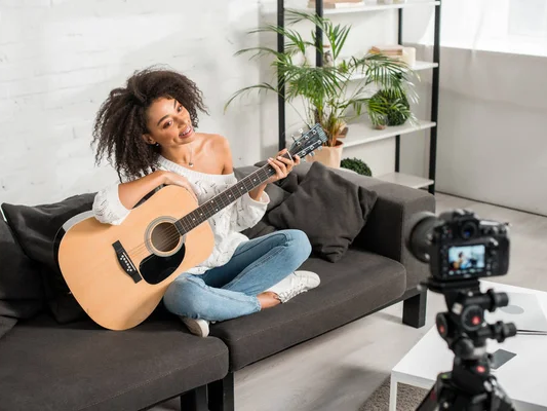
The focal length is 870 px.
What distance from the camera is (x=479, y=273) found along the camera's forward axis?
160 centimetres

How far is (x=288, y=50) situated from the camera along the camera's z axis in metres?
4.32

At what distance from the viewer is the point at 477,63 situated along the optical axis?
189 inches

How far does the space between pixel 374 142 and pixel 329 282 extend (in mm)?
2148

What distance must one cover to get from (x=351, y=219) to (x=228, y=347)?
81cm

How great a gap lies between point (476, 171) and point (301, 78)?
58.8 inches

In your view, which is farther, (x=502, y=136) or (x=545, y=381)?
(x=502, y=136)

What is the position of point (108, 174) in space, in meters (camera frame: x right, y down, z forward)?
(-0.74, -0.14, 3.92)

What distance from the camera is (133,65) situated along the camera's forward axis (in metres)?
3.84

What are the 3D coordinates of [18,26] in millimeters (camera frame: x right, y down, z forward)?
(-1005, -708, 3439)

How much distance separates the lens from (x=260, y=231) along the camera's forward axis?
10.7 ft

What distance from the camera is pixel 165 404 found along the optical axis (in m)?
2.89

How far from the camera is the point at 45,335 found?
2.61 m

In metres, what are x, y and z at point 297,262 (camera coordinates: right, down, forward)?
(0.08, 0.19, 2.91)

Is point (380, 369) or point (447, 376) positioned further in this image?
point (380, 369)

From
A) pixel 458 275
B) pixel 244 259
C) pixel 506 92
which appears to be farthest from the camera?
pixel 506 92

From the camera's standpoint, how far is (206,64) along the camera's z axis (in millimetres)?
4086

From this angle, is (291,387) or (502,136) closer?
(291,387)

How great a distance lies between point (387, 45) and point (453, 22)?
47 cm

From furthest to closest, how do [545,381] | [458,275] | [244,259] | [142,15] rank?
[142,15] > [244,259] > [545,381] > [458,275]

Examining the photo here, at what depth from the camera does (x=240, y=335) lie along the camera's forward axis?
2.65m

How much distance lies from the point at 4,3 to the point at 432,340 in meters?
2.06

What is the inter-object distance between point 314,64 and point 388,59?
0.43 metres
